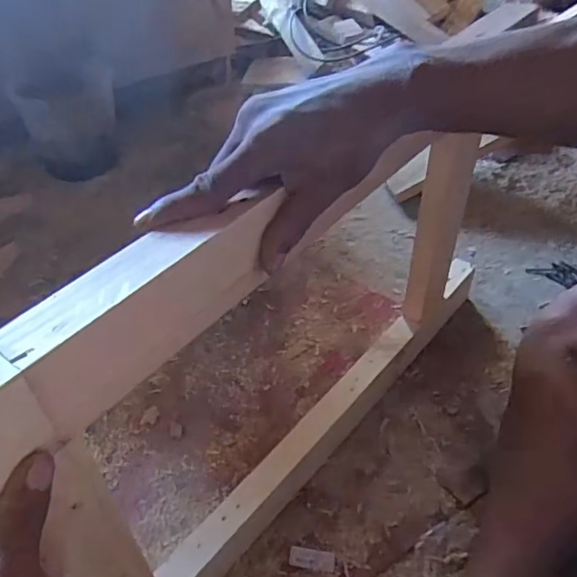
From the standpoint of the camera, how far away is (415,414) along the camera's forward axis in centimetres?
71.6

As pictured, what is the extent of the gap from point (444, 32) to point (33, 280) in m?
1.063

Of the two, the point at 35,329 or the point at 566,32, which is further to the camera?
the point at 566,32

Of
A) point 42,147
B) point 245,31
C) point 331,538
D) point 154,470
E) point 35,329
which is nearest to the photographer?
point 35,329

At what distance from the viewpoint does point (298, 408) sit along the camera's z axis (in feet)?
2.365

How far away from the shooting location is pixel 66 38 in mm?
1098

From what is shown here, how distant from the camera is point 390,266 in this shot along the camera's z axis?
36.68 inches

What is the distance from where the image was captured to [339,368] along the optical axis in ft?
2.542

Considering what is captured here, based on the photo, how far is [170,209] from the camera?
0.327m

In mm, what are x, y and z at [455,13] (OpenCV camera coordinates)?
(382, -635, 1342)

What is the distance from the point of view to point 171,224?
1.076 feet

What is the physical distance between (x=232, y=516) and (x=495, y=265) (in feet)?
2.002

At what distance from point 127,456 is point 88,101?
783 mm

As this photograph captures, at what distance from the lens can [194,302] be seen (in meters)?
0.328

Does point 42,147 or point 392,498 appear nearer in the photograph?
point 392,498

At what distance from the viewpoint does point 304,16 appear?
1383 mm

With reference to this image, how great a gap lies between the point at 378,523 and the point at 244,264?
1.298ft

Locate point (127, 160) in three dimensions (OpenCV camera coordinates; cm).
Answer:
(-36.1, -28.3, 119.6)

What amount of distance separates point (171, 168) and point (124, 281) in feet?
3.316

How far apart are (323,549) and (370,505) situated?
7.7 cm

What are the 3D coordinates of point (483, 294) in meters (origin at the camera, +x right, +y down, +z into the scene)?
(0.298, 0.011, 0.875)

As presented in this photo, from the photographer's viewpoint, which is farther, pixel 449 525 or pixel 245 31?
pixel 245 31

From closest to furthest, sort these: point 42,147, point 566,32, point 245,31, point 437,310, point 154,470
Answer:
point 566,32, point 154,470, point 437,310, point 42,147, point 245,31
